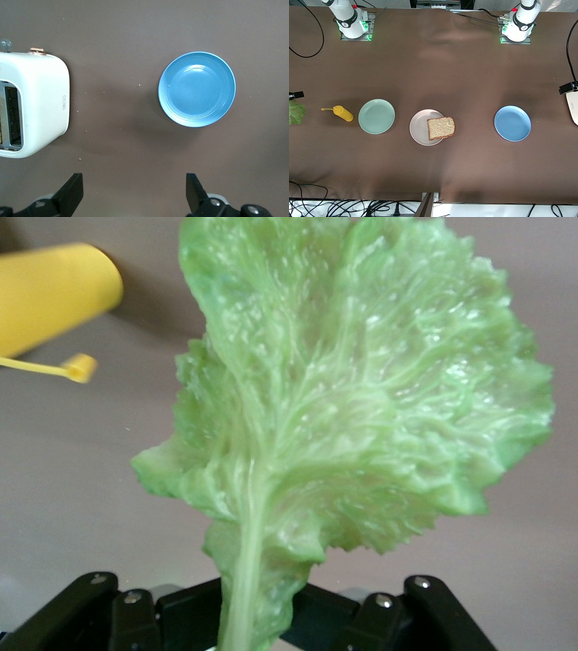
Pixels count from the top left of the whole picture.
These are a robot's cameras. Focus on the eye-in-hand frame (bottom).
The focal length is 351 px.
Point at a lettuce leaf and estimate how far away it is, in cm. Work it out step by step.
Pixel: (353, 407)
Edges: (137, 477), (510, 295)
Size in the image = sqrt((510 - 137)**2 + (477 - 295)**2) = 415 px
Real size ~ 10.4 cm
Depth = focal length * real size / size in the image = 351 * 10.4 / 415 = 8.8 cm
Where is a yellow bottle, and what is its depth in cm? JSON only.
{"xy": [54, 295], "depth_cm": 21.3}
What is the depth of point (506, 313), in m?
0.076
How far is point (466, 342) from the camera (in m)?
0.079
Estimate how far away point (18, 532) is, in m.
0.516
